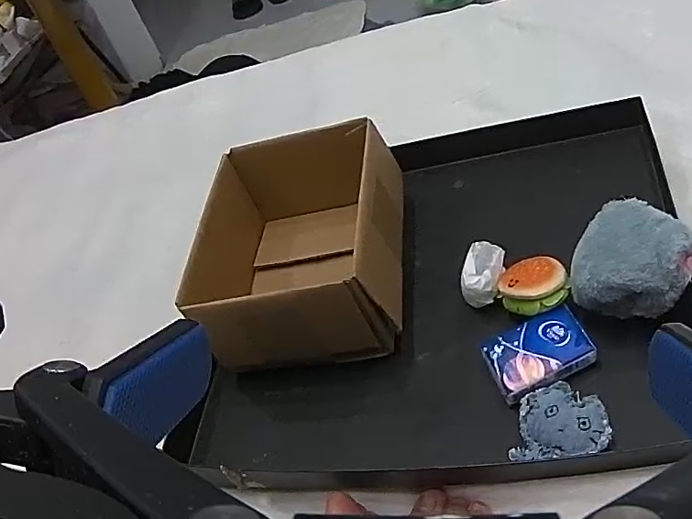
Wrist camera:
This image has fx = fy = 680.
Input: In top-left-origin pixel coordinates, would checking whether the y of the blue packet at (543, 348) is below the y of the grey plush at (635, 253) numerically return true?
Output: no
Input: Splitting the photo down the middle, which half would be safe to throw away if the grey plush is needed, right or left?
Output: left
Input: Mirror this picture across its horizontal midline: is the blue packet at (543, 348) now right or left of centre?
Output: right
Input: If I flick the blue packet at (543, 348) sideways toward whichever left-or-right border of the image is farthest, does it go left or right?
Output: left
